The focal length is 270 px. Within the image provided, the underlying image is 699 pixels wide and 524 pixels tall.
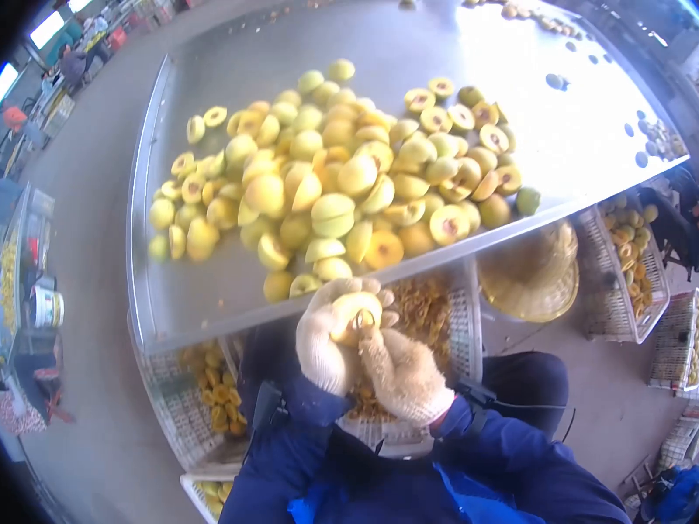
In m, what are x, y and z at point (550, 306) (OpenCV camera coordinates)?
(0.477, 0.110, 0.504)

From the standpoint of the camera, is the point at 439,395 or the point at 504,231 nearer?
the point at 439,395

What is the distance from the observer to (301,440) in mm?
287

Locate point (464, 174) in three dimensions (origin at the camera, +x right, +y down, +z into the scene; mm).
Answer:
(201, -157, 429)

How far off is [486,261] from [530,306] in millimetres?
158

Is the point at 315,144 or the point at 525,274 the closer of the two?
the point at 315,144

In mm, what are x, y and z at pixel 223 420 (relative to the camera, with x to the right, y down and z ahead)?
(-453, 551, 749)

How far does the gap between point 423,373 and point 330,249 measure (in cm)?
22.0

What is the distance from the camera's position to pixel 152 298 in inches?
18.78

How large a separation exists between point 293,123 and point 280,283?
0.29m

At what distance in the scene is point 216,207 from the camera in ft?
1.40

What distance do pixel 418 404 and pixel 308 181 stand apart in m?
0.35

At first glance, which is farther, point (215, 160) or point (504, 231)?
point (215, 160)

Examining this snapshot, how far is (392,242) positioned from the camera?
42.8 cm

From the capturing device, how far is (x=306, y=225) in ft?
1.40

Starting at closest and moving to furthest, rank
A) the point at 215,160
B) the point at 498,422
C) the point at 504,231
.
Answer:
the point at 498,422
the point at 504,231
the point at 215,160

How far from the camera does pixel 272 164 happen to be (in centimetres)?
40.9

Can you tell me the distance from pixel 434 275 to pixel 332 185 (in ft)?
1.27

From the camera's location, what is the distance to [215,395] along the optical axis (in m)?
0.75

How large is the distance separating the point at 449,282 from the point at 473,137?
38.4 cm

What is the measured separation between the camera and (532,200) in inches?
15.71

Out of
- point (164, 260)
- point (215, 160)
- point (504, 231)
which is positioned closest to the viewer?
point (504, 231)

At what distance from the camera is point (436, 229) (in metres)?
0.41
